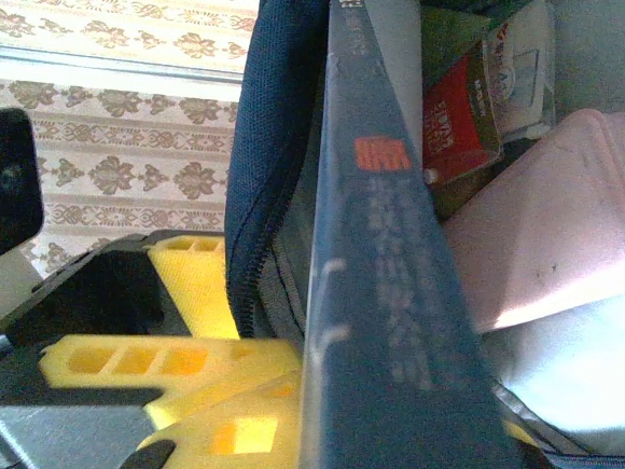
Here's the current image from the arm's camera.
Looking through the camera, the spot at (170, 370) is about 10 centimetres away.
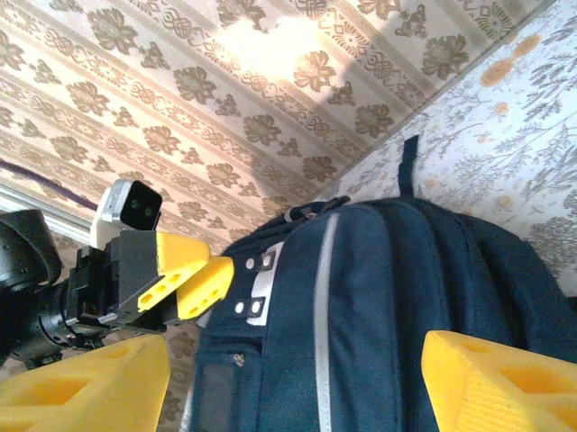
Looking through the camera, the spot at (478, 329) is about 24 centimetres away.
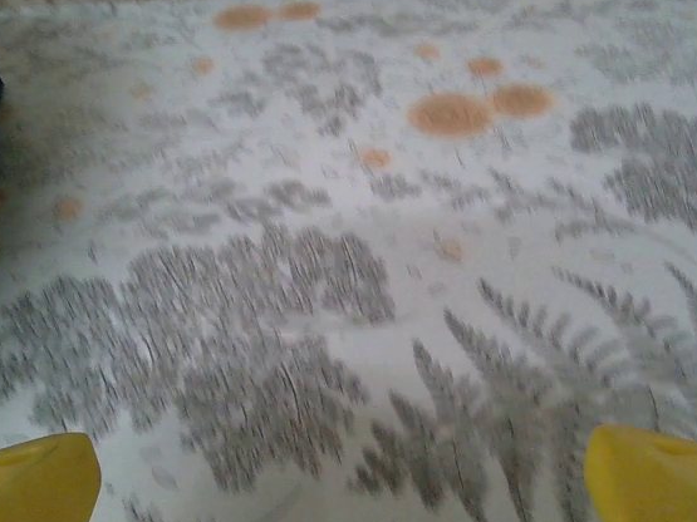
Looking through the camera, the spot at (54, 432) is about 15 centimetres away.
